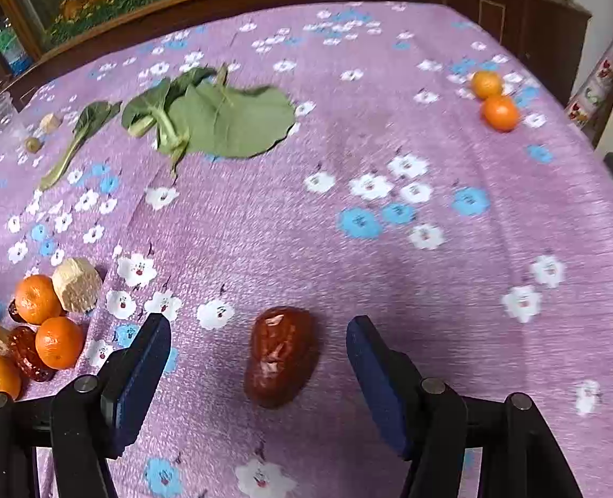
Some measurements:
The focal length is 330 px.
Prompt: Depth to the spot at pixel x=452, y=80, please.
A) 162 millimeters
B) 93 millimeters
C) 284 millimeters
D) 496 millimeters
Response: C) 284 millimeters

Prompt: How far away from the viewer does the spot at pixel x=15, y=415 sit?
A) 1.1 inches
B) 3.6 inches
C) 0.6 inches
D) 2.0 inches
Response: D) 2.0 inches

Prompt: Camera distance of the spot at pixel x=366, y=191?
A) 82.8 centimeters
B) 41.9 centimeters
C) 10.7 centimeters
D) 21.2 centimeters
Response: D) 21.2 centimeters

